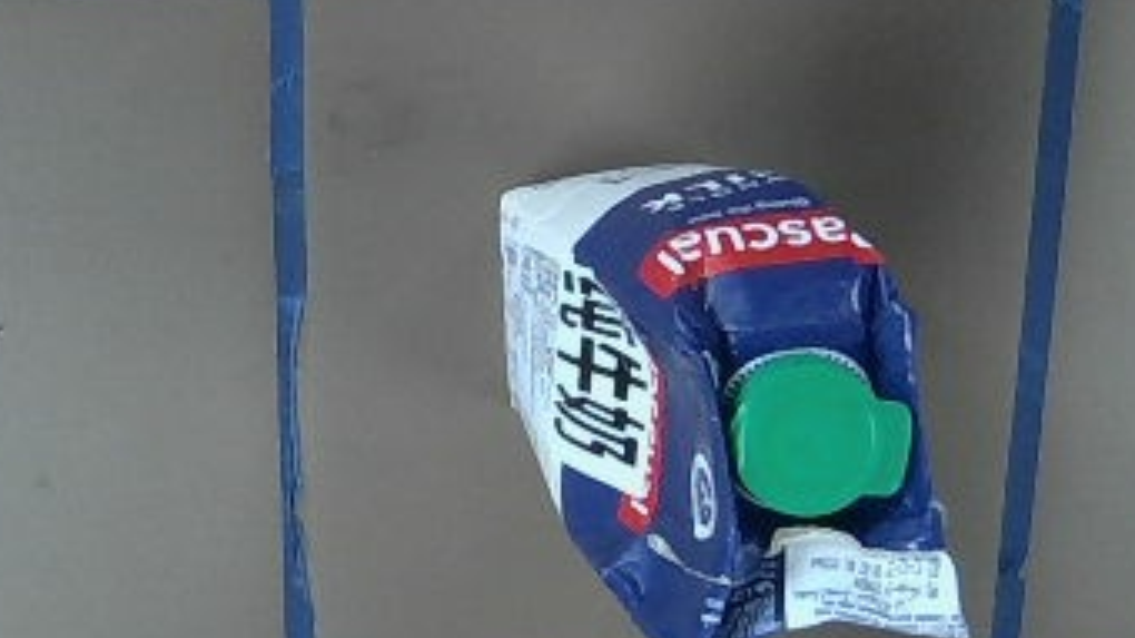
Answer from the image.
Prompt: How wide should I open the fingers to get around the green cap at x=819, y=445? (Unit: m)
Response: The green cap at x=819, y=445: about 0.034 m.

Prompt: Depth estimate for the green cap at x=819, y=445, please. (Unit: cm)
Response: Around 30.3 cm.

